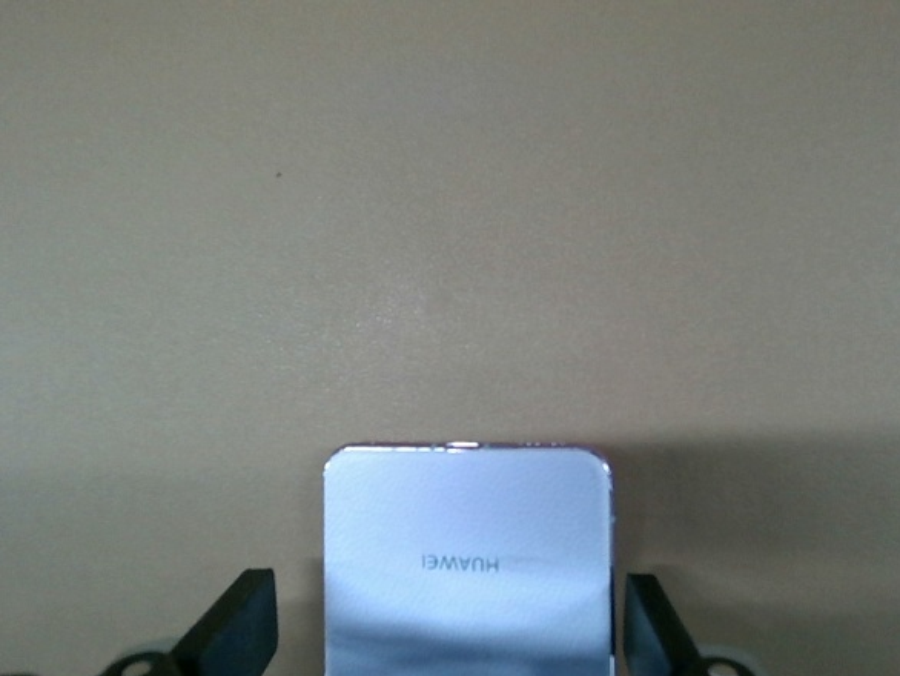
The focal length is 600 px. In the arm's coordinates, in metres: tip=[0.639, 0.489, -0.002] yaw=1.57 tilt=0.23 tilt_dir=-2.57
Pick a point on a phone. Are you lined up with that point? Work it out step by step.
Phone: pixel (470, 592)
Where the gripper would land: (456, 587)
Error right in the image: about 0.007 m
Error up in the image: about 0.004 m
Image right, in the arm's axes = (cos(yaw), sin(yaw)) = (cos(1.57), sin(1.57)) = (0.001, 1.000)
Image up, in the arm's axes = (-sin(yaw), cos(yaw)) = (-1.000, 0.001)
Move = error right * image right + error up * image up = 0.007 * (0.001, 1.000) + 0.004 * (-1.000, 0.001) = (-0.004, 0.007) m
Target = tip + move = (0.639, 0.489) + (-0.004, 0.007) = (0.635, 0.496) m
Length of the move = sqrt((-0.004)^2 + 0.007^2) = 0.008 m
Lined up (within 0.02 m)? 0.008 < 0.02, so yes
